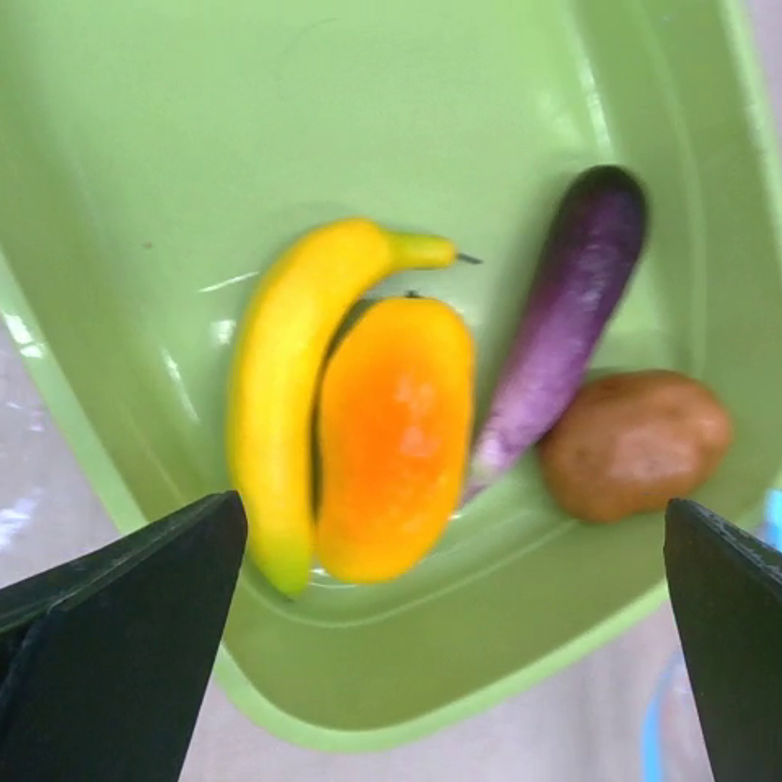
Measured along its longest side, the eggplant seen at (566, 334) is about 141 millimeters.
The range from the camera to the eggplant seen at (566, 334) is 308 millimeters.
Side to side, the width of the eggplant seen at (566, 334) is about 36 millimeters.
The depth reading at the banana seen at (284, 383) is 263 millimeters.
